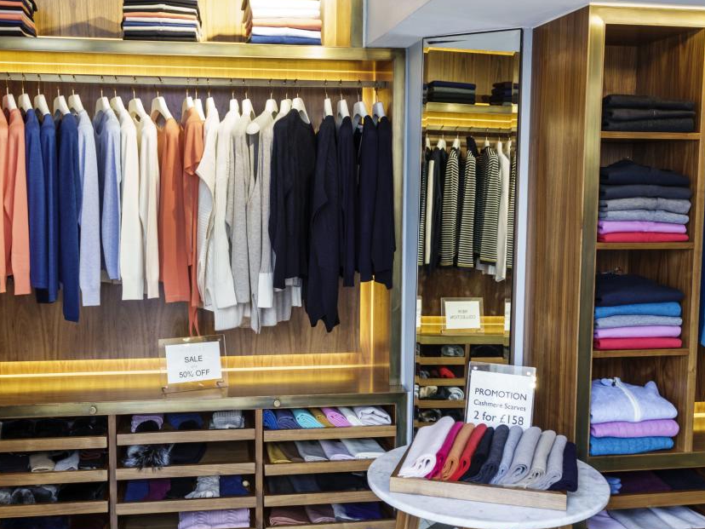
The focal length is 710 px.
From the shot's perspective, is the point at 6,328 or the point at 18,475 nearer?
the point at 18,475

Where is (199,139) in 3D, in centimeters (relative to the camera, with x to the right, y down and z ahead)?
(-64, -52, 295)

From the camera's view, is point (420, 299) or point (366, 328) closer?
point (420, 299)

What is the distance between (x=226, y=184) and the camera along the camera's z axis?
9.77 feet

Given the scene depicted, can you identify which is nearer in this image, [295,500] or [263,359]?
[295,500]

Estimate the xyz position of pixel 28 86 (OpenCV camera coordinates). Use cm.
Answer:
(-147, -81, 319)

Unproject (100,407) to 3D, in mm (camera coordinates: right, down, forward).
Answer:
(-1017, 576, 2824)

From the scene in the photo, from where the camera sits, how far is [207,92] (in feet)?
10.8

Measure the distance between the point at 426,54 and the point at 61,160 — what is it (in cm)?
154

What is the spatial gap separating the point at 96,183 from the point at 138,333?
81 cm

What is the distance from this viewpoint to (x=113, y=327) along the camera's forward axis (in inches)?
131

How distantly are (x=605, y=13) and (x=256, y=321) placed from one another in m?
1.81

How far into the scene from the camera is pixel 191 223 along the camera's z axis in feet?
9.82

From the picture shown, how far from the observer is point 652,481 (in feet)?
8.92

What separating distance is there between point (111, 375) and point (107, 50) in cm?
146

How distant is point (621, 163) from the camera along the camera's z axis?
8.97 feet

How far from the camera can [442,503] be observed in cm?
199

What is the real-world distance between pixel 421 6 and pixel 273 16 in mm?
870

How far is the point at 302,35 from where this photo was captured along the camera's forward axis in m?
3.02

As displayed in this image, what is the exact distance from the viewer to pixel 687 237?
2658 mm

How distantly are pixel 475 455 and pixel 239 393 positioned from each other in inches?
46.7
